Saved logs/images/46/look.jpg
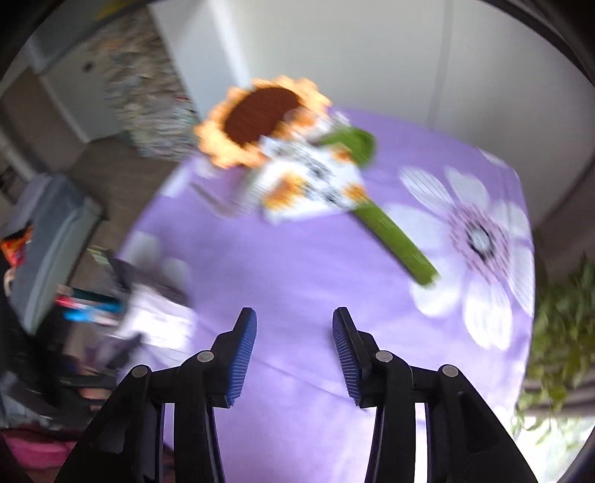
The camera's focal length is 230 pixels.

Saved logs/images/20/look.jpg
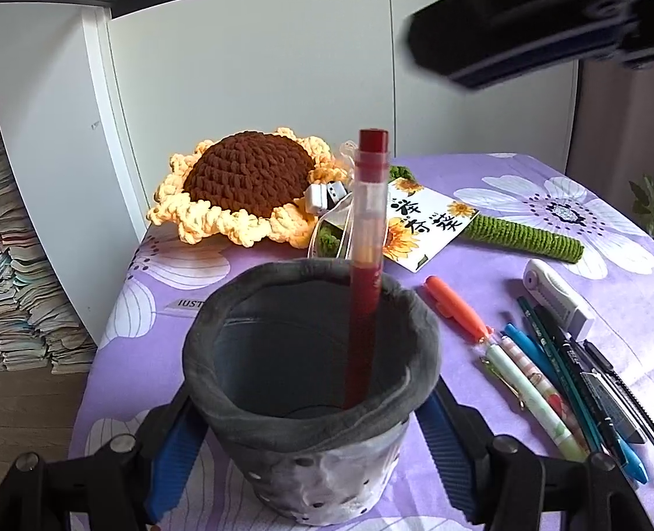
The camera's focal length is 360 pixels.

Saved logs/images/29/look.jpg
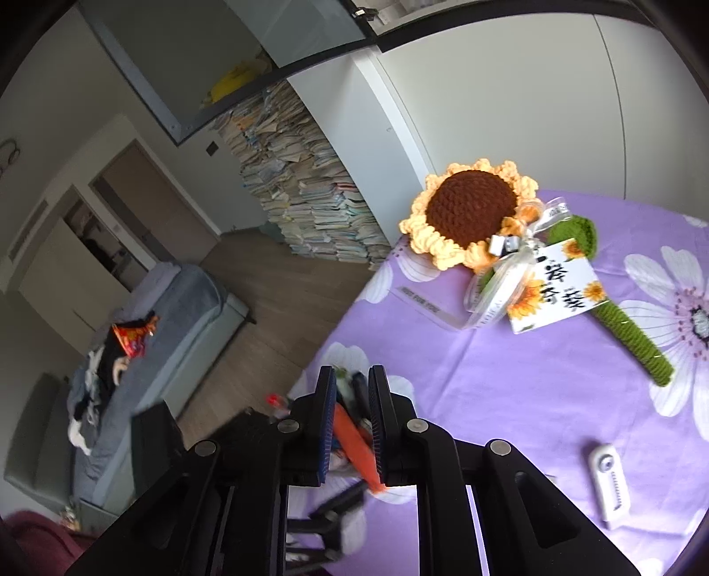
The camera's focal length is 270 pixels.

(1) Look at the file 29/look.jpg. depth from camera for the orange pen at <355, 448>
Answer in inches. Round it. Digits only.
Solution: 6
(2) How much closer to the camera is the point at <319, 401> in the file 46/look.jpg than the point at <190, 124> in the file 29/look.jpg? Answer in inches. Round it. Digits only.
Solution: 4
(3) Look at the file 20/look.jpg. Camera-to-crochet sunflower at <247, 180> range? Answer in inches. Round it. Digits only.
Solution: 12
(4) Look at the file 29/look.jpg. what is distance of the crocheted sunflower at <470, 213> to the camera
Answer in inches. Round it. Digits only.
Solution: 12
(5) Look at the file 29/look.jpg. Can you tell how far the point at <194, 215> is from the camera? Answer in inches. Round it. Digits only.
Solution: 127
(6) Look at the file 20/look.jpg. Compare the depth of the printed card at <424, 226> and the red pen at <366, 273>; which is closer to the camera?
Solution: red pen
